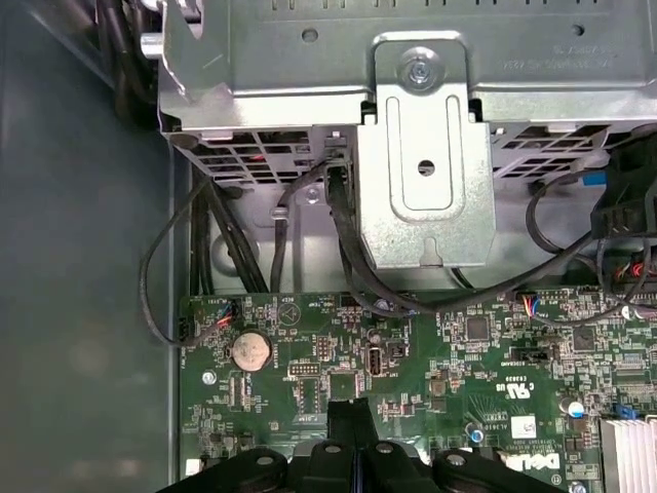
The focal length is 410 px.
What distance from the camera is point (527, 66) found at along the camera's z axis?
0.486 ft

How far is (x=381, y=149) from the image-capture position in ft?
0.481

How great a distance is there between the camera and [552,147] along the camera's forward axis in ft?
0.592

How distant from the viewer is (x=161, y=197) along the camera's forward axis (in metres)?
0.208

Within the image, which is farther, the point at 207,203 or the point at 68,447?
the point at 207,203

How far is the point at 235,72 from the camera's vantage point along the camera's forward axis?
0.491ft

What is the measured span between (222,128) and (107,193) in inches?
2.03

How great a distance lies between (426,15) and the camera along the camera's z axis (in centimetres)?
15.0

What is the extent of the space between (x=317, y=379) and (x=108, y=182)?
0.140 m

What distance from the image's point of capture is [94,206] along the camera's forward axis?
0.480 ft

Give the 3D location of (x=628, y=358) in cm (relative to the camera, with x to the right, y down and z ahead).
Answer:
(16.5, 5.9, 21.9)

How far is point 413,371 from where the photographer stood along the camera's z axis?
22.0 cm

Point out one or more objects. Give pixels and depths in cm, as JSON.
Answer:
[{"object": "metal drive cage", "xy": [426, 154], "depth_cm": 14.6}, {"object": "coin battery", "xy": [248, 352], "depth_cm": 21.5}]

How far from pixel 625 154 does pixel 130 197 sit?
0.698ft

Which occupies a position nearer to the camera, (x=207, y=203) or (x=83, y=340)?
(x=83, y=340)

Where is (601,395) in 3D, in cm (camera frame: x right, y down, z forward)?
(14.9, 7.9, 21.8)
